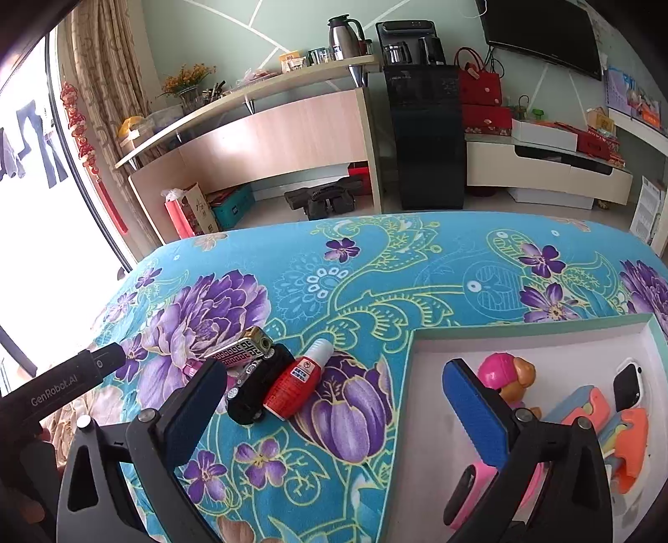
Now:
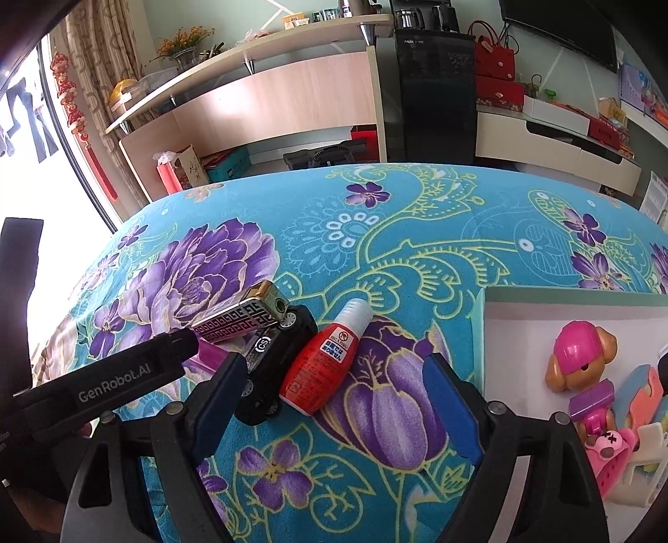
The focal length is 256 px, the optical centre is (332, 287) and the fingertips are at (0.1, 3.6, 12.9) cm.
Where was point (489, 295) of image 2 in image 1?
[419, 335]
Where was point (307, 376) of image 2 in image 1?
[283, 393]
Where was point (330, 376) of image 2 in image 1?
[298, 393]
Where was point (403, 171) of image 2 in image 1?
[374, 225]
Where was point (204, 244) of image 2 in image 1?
[212, 291]
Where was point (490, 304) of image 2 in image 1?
[425, 342]
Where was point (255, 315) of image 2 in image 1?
[248, 349]
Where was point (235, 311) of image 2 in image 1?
[235, 347]
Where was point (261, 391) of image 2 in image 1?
[249, 402]
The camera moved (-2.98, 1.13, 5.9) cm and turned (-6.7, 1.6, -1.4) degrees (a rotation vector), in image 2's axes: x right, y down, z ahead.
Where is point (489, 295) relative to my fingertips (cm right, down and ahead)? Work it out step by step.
Match in image 1: (419, 335)
Lens distortion: too large to triangulate
Estimated depth ~ 12.6 cm
Right of the camera ~ 8.9 cm
Down from the camera ~ 0.5 cm
Offset = (right, down, depth) - fingertips = (8.9, 0.5, 12.6) - (0.1, 3.6, 12.9) = (8.8, -3.1, -0.3) cm
Would closing now pinch that exact spot? no
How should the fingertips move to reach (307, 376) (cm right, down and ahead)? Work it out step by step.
Match in image 1: (283, 393)
Lens distortion: too large to triangulate
Estimated depth ~ 12.6 cm
Right of the camera ~ -1.3 cm
Down from the camera ~ 4.6 cm
Offset = (right, down, depth) - fingertips = (-1.3, 4.6, 12.6) - (0.1, 3.6, 12.9) = (-1.4, 1.0, -0.3) cm
Would closing now pinch that exact spot? yes
